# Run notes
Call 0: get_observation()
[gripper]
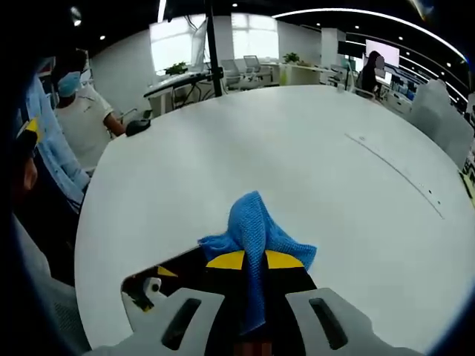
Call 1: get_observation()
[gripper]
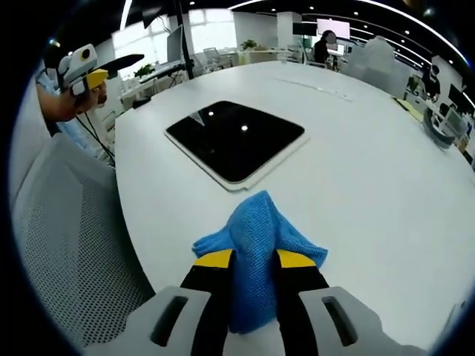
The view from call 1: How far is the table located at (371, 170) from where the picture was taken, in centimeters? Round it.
17 cm
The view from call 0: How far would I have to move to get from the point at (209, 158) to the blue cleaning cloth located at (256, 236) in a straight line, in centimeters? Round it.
16 cm
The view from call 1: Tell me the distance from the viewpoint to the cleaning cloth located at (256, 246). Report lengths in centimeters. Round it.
11 cm
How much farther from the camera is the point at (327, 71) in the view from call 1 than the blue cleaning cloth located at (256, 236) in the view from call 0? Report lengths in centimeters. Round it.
57 cm
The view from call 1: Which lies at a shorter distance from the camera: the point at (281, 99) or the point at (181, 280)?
the point at (181, 280)
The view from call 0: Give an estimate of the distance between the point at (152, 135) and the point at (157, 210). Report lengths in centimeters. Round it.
27 cm
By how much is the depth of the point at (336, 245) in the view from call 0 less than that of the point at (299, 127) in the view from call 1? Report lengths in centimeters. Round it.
11 cm
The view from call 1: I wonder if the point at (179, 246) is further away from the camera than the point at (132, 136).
no
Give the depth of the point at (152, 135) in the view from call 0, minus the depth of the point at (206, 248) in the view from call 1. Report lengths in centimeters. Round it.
23 cm
